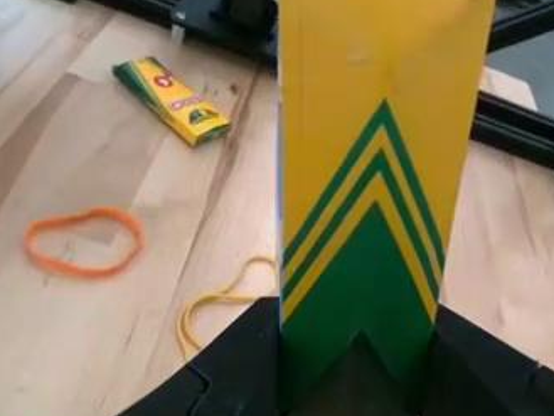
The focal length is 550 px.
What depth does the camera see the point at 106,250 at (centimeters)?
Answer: 33.1 centimeters
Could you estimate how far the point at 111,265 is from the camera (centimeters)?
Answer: 32.6 centimeters
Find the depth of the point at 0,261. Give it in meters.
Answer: 0.306 meters
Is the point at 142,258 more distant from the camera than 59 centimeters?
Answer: No
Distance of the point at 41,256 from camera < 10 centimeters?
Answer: No
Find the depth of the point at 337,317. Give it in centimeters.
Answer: 8.1 centimeters
